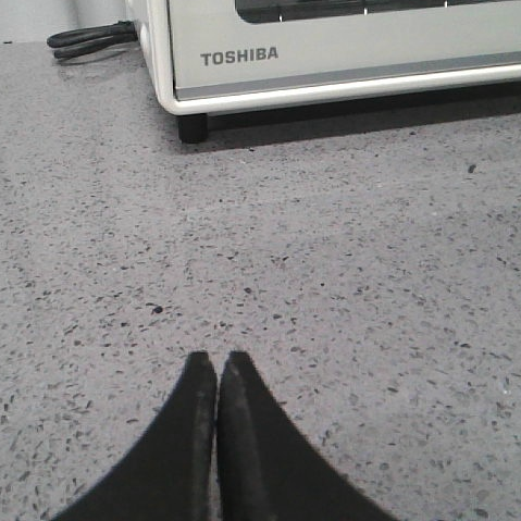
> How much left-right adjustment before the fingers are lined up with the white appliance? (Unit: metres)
For the white appliance: 0.005 meters right.
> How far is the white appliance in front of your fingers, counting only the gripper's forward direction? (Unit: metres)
Still 0.200 meters.
